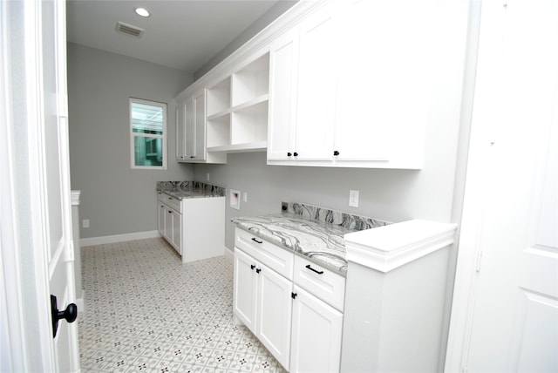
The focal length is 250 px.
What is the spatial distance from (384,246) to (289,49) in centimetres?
162

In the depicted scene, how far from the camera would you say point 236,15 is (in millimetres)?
2789

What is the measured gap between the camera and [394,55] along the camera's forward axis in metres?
1.29

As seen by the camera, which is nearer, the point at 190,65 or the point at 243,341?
the point at 243,341

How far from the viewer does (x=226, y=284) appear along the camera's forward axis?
2807mm

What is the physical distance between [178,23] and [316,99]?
2.37 metres

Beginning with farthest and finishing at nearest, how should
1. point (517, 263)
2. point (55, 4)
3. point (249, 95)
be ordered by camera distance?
point (249, 95), point (517, 263), point (55, 4)

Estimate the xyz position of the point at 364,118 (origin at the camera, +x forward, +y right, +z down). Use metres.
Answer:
(1.43, 0.50, -0.40)

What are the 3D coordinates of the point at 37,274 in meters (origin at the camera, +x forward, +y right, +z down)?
(0.45, -0.44, 0.16)

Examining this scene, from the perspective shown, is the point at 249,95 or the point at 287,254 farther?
the point at 249,95

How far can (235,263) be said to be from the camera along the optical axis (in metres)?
2.06

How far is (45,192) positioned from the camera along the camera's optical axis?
60 cm

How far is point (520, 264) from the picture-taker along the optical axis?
1.18 m

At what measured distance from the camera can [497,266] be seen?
48.8 inches

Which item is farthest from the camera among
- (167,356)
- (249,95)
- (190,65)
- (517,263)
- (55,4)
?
(190,65)

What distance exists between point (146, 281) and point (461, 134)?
324 centimetres

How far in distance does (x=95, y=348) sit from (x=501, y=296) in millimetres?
2613

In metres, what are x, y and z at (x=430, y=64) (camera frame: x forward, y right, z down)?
(1.34, 0.82, -0.67)

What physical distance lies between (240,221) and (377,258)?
1234 mm

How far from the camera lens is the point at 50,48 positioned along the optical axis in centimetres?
73

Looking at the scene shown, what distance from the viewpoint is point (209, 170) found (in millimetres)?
4094

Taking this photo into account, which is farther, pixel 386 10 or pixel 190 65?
pixel 190 65

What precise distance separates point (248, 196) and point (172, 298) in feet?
4.51
